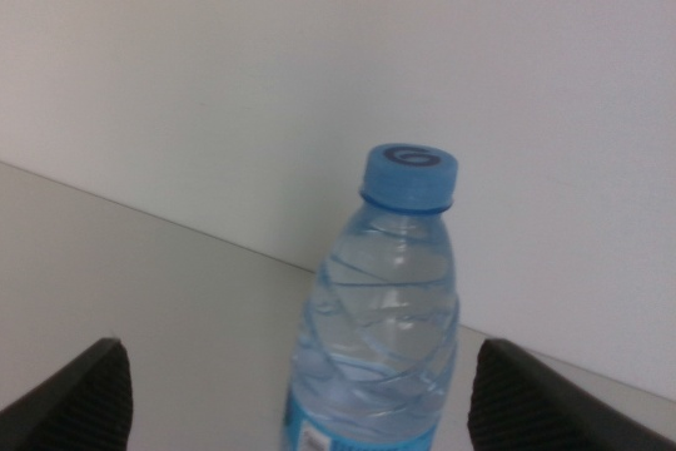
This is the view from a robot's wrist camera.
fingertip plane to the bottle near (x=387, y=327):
7.7 cm
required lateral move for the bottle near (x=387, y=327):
right
